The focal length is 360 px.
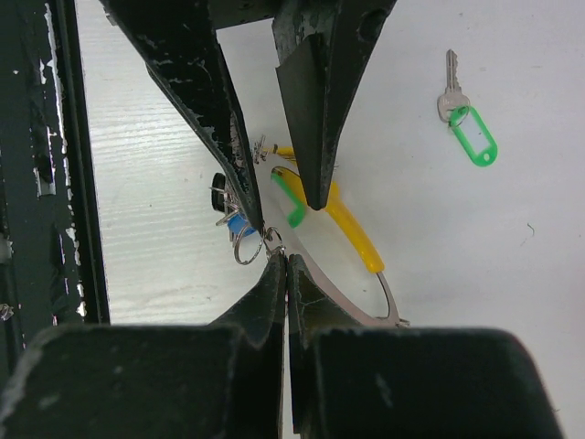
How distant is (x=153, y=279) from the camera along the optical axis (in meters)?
0.233

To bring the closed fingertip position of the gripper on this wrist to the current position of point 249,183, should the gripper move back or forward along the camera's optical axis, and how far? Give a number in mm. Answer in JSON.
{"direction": "back", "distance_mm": 25}

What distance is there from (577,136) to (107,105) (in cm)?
34.0

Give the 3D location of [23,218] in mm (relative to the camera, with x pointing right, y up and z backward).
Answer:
(-169, 2, -222)

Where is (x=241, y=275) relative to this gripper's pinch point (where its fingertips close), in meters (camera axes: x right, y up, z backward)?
(-0.032, -0.020, -0.090)

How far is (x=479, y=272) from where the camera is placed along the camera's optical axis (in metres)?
0.260

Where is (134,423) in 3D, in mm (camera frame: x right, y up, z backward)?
(-13, -16, -28)

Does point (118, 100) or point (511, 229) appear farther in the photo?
point (511, 229)

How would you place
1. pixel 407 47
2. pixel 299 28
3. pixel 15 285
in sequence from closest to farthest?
pixel 299 28, pixel 15 285, pixel 407 47

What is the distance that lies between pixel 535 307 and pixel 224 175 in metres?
0.248

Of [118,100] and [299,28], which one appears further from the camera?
[118,100]

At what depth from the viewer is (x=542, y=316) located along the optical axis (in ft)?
0.871

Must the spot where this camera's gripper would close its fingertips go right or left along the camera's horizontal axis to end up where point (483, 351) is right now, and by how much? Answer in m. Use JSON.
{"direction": "right", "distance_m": 0.019}

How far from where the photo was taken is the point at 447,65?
25.7cm

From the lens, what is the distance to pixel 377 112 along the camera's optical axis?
0.822 ft

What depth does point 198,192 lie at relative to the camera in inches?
9.31

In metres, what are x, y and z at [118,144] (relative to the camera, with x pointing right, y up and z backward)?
(-0.113, 0.049, -0.231)

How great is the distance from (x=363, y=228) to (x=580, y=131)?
0.187 m

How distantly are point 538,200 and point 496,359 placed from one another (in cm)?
28.9

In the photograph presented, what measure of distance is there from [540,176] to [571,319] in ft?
0.367

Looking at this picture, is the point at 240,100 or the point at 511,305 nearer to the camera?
the point at 240,100

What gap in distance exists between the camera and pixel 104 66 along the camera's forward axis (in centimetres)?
23.0

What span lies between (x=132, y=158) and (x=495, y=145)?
0.838 ft

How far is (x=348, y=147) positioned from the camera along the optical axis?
0.248m

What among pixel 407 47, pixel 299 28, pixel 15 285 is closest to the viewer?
pixel 299 28

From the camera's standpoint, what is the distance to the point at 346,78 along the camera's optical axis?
0.104m

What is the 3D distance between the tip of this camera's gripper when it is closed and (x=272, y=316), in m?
0.067
